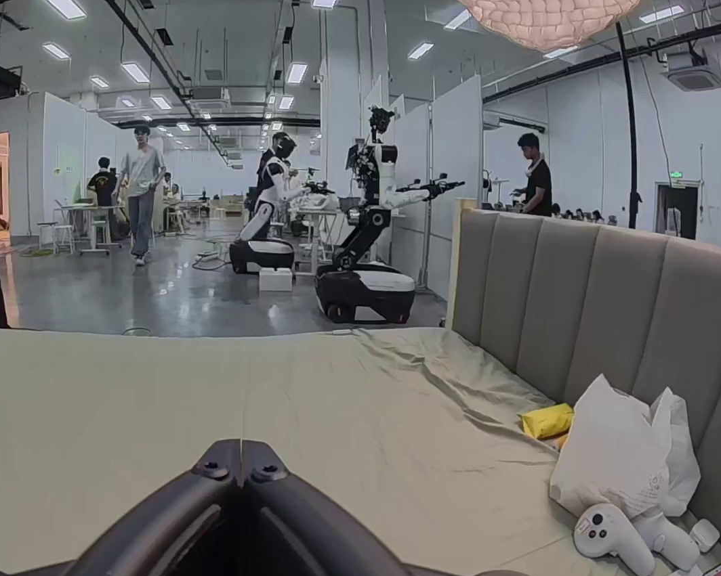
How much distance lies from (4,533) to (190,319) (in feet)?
7.87

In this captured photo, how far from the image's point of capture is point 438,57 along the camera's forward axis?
21.584ft

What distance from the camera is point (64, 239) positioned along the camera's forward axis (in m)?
4.81

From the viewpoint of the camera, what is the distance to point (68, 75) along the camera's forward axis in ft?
16.38

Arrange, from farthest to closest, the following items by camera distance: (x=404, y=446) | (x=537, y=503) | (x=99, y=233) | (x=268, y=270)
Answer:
(x=99, y=233)
(x=268, y=270)
(x=404, y=446)
(x=537, y=503)

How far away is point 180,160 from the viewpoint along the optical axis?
235.49 inches

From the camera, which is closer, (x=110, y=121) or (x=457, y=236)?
(x=457, y=236)

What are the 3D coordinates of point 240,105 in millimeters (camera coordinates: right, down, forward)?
(-2090, -3452, 6420)

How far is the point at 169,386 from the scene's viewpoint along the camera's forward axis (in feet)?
2.21

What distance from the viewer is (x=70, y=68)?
494.4 cm

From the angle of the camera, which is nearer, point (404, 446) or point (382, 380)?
point (404, 446)

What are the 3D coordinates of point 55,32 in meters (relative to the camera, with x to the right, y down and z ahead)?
(-5.031, -4.700, 4.262)

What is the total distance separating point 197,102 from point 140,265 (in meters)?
3.94

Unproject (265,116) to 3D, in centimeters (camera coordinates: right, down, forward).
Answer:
(-161.6, -319.2, 652.8)

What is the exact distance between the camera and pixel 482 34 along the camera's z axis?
6.34 metres

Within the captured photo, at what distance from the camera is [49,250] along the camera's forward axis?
450.1 cm

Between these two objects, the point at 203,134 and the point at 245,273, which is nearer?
the point at 245,273

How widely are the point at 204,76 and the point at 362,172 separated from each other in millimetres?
5839

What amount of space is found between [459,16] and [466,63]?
109.5cm

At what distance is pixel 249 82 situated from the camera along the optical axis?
6.63 m

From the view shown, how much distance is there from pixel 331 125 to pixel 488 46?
3975mm

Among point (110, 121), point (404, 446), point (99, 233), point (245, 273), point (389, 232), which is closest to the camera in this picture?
point (404, 446)

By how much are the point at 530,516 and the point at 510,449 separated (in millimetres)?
150
